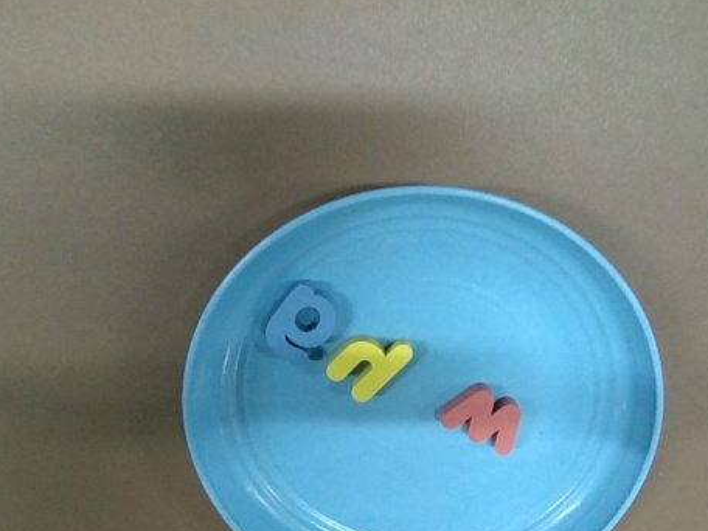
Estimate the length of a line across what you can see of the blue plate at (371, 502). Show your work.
Actual size ≈ 19.3 cm
Edges: (183, 398), (662, 398)
Apparent size = 662 − 183 = 479 px
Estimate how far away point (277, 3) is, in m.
0.214
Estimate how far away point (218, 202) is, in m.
0.238
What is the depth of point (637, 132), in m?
0.229
